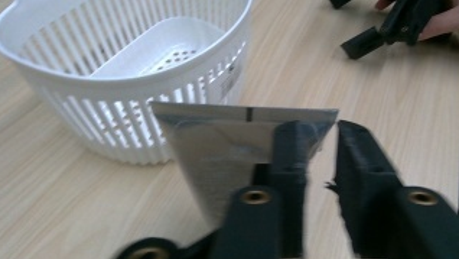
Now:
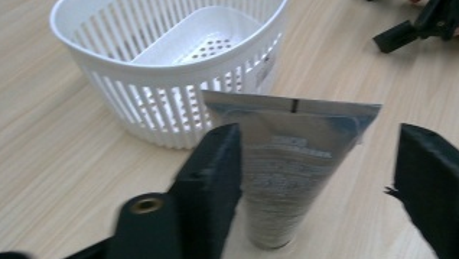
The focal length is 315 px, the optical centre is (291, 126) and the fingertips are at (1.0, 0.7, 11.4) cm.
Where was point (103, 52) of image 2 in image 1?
[58, 68]
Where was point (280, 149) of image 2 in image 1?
[240, 160]
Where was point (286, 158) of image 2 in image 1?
[246, 169]
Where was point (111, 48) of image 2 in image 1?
[68, 63]
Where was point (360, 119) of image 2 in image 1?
[318, 125]
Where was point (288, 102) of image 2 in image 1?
[241, 111]
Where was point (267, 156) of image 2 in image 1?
[227, 168]
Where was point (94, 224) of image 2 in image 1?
[50, 251]
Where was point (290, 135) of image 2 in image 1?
[248, 145]
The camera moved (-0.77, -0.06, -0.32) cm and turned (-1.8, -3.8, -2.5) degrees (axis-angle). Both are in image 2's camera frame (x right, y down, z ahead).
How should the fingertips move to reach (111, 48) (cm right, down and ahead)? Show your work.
Same point in image 1: (68, 63)
Lens distortion: small, but the shift is too small to rely on once the turn is undone
Depth ≈ 23.0 cm
Right of the camera ≈ -13.3 cm
Down from the camera ≈ -5.7 cm
Offset = (right, down, depth) − fingertips = (-13.3, -5.7, 23.0) − (1.0, 0.7, 11.4) = (-14.3, -6.4, 11.6) cm
Is that point where the fingertips would close? no
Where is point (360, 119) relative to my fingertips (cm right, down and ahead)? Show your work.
Same point in image 1: (318, 125)
Lens distortion: small
Corrected for the turn = (318, 125) rotated by (1.8, 3.8, 2.5) degrees = (339, 117)
Disparity in x = 339 − 360 = -21 px
Pixels from centre = 339 − 291 = 48 px
Depth = (focal length × move right − pixels from centre × move ahead) ÷ disparity = (315 × (-0.77) − 48 × (-0.32)) ÷ (-21) = (-242.55 − (-15.36)) ÷ (-21) = -227.19 ÷ (-21) = 10.8 cm
Right of the camera = (x − centre x) × depth ÷ focal length = (360 − 291) × 10.8 ÷ 315 = 2.4 cm
Down from the camera = (y − centre y) × depth ÷ focal length = (119 − 126) × 10.8 ÷ 315 = -0.2 cm
Offset = (right, down, depth) − fingertips = (2.4, -0.2, 10.8) − (1.0, 0.7, 11.4) = (1.4, -0.9, -0.6) cm
Is that point where the fingertips would close? maybe
